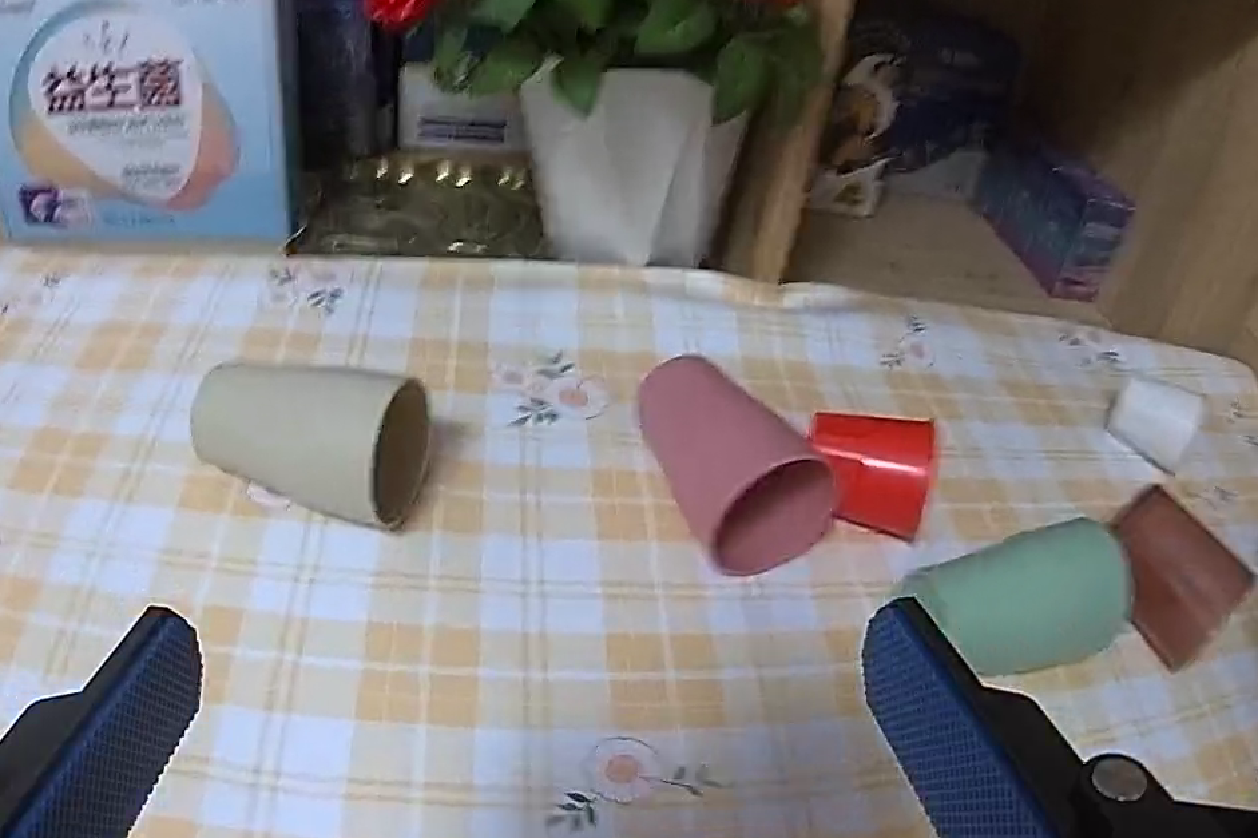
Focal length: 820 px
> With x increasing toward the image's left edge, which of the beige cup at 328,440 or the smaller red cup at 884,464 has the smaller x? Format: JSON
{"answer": "the smaller red cup"}
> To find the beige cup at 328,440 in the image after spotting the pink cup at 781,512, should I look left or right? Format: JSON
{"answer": "left"}
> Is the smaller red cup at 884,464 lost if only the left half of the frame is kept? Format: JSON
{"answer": "yes"}
